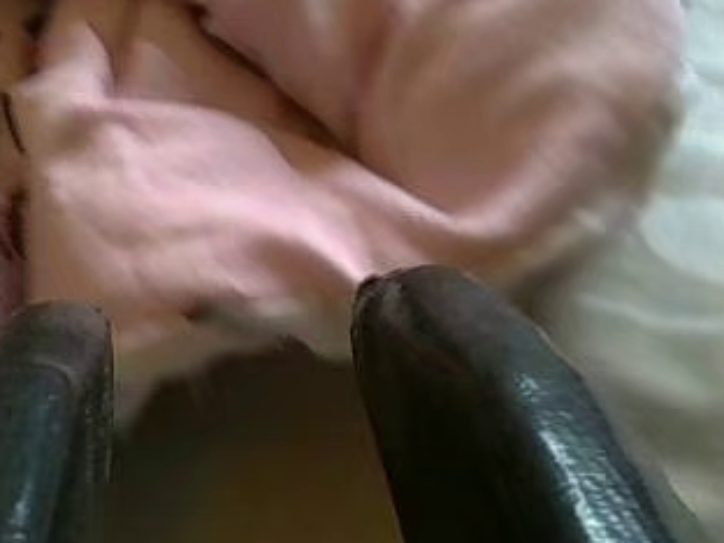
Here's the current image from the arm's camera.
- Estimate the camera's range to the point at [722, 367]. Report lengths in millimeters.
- approx. 201 mm
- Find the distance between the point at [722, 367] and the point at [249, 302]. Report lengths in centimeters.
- approx. 11 cm
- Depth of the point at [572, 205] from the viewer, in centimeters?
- approx. 14 cm
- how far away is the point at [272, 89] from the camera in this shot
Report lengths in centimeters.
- approx. 17 cm
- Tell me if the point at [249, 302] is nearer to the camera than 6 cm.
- no
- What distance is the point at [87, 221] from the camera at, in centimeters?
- approx. 15 cm
